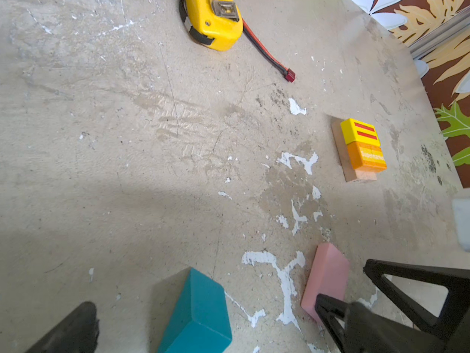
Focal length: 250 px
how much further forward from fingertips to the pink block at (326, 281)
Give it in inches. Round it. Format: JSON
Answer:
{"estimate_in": 4}
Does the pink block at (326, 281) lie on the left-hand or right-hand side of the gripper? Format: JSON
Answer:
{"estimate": "right"}
